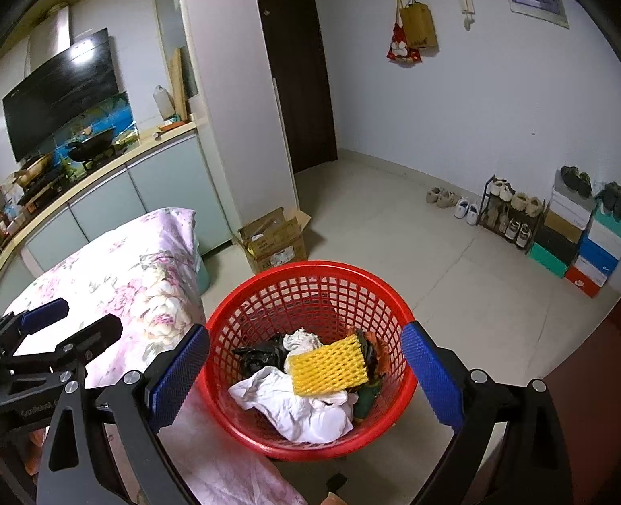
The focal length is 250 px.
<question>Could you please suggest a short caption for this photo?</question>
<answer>Gripper arms around a laundry basket</answer>
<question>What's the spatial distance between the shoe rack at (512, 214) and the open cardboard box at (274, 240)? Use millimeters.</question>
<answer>about 1364mm</answer>
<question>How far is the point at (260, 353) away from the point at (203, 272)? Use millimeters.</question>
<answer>about 1024mm</answer>
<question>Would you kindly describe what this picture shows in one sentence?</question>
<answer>Two black grippers with blue pads reach towards a red plastic basket holding clothes and a yellow textured item, in a room with a kitchen counter on the left and shoes and stacked boxes by the wall on the right.</answer>
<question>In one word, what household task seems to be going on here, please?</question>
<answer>Laundry</answer>
